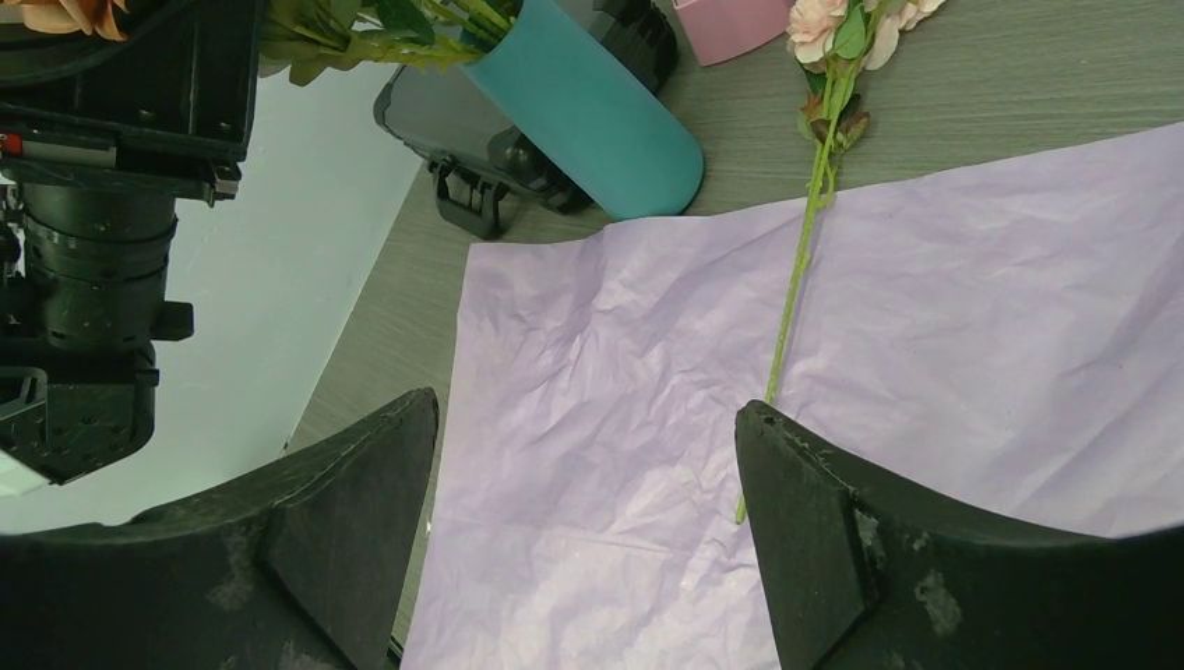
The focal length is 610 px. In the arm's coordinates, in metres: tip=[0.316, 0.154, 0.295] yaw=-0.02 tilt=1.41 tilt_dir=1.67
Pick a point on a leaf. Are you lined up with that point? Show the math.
Leaf: at (852, 35)
Spot straight below the gripper: (865, 550)
Offset right in the picture ≈ 0.072 m, ignoring height (the point only appears left of the landing spot because of the viewpoint)
Offset up in the picture ≈ 0.348 m
Picture right, in the arm's axes = (cos(yaw), sin(yaw)) = (cos(-0.02), sin(-0.02)) = (1.000, -0.020)
Picture up, in the arm's axes = (-sin(yaw), cos(yaw)) = (0.020, 1.000)
Move = offset right · picture right + offset up · picture up = 0.072 · (1.000, -0.020) + 0.348 · (0.020, 1.000) = (0.079, 0.347) m
Goal = tip + move = (0.316, 0.154) + (0.079, 0.347) = (0.395, 0.501) m
Distance to move = √(0.079² + 0.347²) = 0.356 m
Lined up (within 0.02 m)? 0.356 ≥ 0.02, so no
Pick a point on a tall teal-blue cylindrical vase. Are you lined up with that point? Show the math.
Tall teal-blue cylindrical vase: at (577, 103)
Spot straight below the gripper: (865, 550)
Offset right in the picture ≈ -0.103 m
Offset up in the picture ≈ 0.294 m
Picture right, in the arm's axes = (cos(yaw), sin(yaw)) = (cos(-0.02), sin(-0.02)) = (1.000, -0.020)
Picture up, in the arm's axes = (-sin(yaw), cos(yaw)) = (0.020, 1.000)
Move = offset right · picture right + offset up · picture up = -0.103 · (1.000, -0.020) + 0.294 · (0.020, 1.000) = (-0.097, 0.296) m
Goal = tip + move = (0.316, 0.154) + (-0.097, 0.296) = (0.219, 0.450) m
Distance to move = √((-0.097)² + 0.296²) = 0.311 m
Lined up (within 0.02 m)? 0.311 ≥ 0.02, so no
